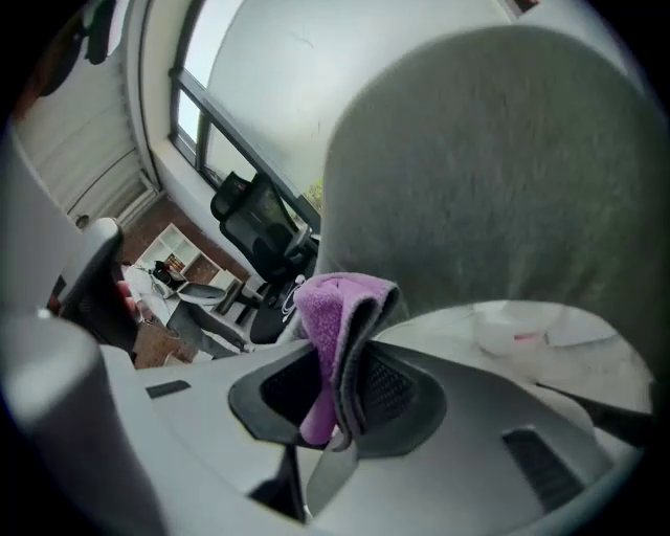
lens-to-pixel (300, 182) distance	111.3 cm
spatial distance pixel (222, 155) to pixel (295, 142)	95.7 cm
deeper object, pixel (281, 147) vs pixel (205, 166)	pixel (205, 166)
pixel (277, 158) or pixel (270, 186) in front	pixel (270, 186)
